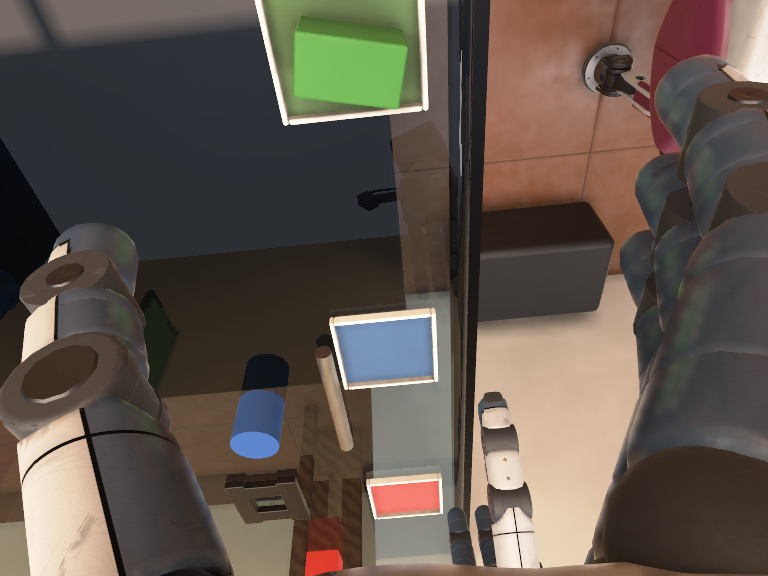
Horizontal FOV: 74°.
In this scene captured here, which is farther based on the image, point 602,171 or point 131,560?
point 602,171

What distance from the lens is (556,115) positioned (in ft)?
3.58

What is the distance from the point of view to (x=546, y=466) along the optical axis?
0.98 metres

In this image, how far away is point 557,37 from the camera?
38.91 inches

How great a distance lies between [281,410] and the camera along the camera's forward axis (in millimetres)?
526

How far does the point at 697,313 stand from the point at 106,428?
0.273 ft

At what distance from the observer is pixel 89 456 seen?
0.07 m

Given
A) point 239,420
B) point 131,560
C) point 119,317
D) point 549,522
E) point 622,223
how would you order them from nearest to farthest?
point 131,560 < point 119,317 < point 239,420 < point 549,522 < point 622,223

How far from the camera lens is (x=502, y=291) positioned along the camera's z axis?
1175 millimetres

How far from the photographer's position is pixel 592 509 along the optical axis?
915 mm

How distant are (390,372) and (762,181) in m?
0.45

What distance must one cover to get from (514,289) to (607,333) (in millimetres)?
268

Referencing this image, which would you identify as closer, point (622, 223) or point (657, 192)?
point (657, 192)

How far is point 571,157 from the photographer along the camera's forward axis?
3.796 ft

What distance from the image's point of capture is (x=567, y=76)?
1.04m

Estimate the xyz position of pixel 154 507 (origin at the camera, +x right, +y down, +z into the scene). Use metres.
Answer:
(-0.031, 0.030, 0.069)

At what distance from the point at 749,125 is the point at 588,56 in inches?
42.41

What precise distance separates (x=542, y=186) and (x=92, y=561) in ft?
4.08

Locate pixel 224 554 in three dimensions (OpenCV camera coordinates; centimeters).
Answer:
(-2.2, 3.7, 7.1)

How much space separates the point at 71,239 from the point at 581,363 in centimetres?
118.3

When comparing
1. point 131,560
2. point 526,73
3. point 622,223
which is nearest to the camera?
point 131,560

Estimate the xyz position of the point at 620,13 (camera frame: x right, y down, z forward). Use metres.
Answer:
(0.451, -0.523, 0.965)

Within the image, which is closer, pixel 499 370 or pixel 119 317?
pixel 119 317
